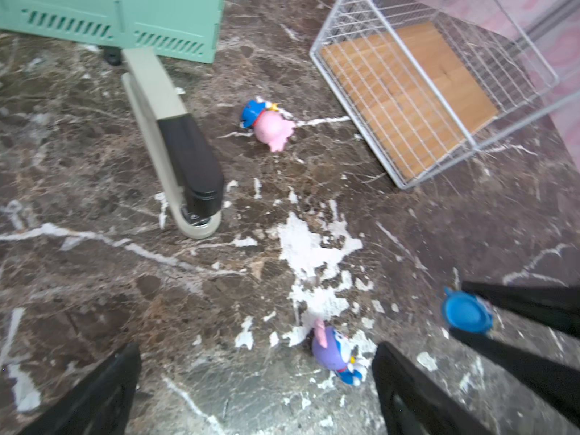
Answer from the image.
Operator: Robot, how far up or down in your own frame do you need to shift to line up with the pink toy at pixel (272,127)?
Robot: Target offset 2.1 in up.
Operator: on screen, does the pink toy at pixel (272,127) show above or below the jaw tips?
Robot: In the camera image, the pink toy at pixel (272,127) is above the jaw tips.
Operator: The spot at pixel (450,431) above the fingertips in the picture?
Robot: No.
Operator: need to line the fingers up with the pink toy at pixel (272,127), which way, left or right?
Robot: Pretty sure it's right.
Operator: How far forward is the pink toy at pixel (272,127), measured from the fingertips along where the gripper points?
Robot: About 6.9 in along the axis.
